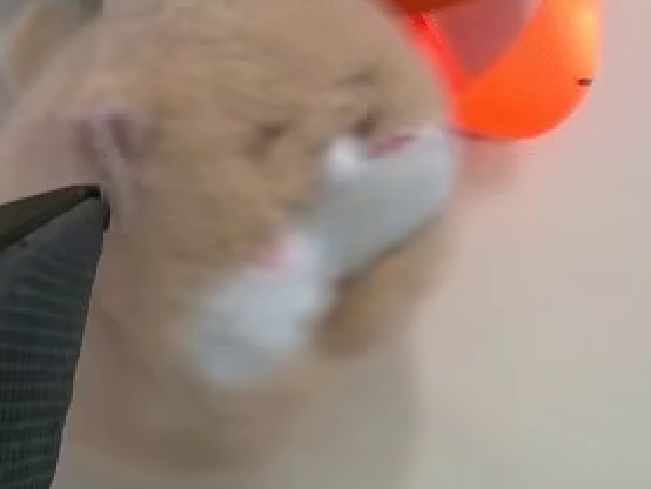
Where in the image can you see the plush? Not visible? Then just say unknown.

[226, 161]

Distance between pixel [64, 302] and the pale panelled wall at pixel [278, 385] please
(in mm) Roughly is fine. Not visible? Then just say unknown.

unknown

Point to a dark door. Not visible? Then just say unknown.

unknown

